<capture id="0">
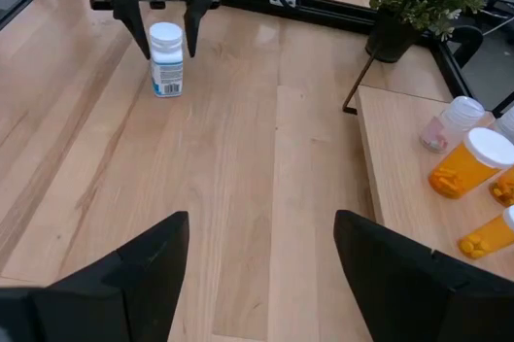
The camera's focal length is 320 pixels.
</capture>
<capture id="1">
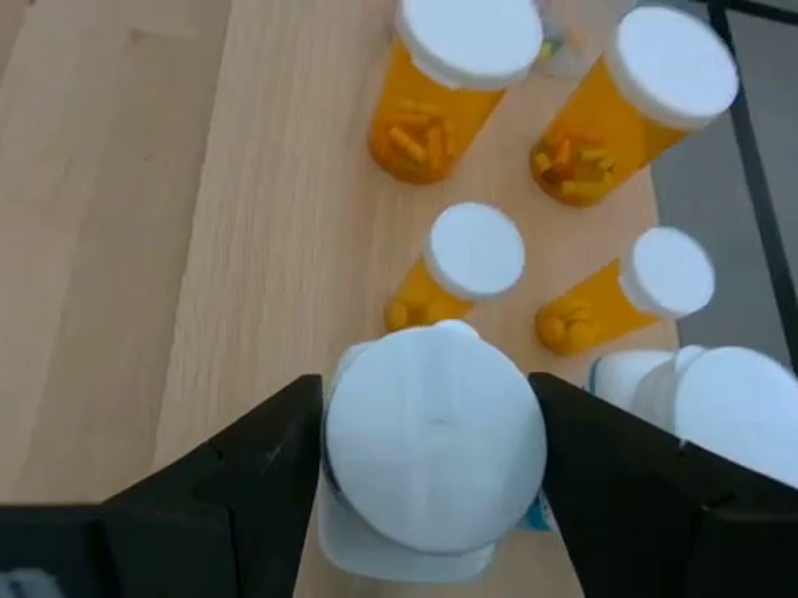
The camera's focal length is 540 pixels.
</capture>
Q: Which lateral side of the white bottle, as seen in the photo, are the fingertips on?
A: left
